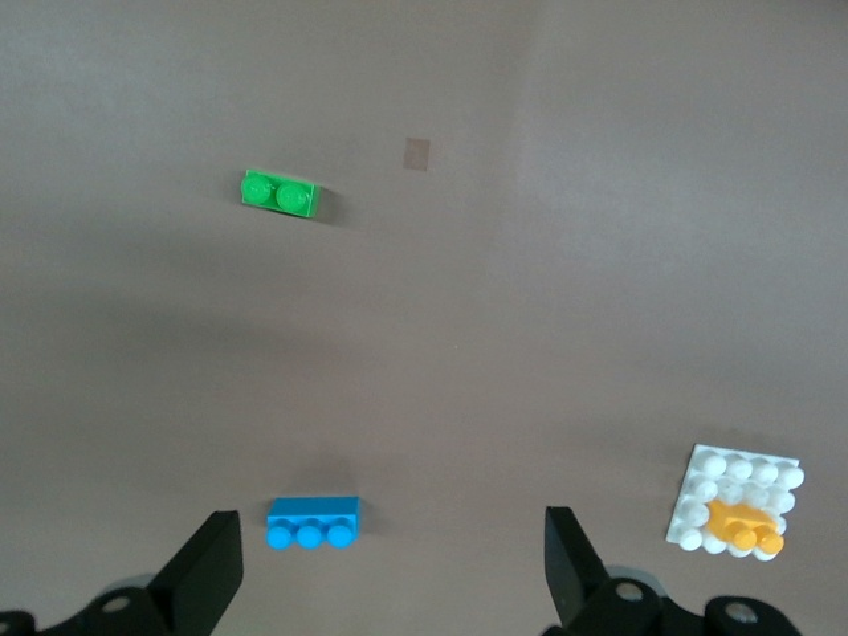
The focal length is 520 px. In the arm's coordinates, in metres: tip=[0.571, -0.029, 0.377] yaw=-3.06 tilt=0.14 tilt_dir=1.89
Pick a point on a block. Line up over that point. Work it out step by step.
Block: at (308, 522)
Where the gripper would land: (405, 300)
Gap right in the image: about -0.110 m
Gap up in the image: about -0.230 m
Image right, in the arm's axes = (cos(yaw), sin(yaw)) = (cos(-3.06), sin(-3.06)) = (-0.997, -0.082)
Image up, in the arm's axes = (-sin(yaw), cos(yaw)) = (0.082, -0.997)
Move = gap right * image right + gap up * image up = -0.110 * (-0.997, -0.082) + (-0.230) * (0.082, -0.997) = (0.091, 0.238) m
New position = tip + move = (0.571, -0.029) + (0.091, 0.238) = (0.662, 0.209) m
Length of the move = sqrt(0.091^2 + 0.238^2) = 0.255 m
Already lined up (within 0.02 m)? 0.255 >= 0.02, so no
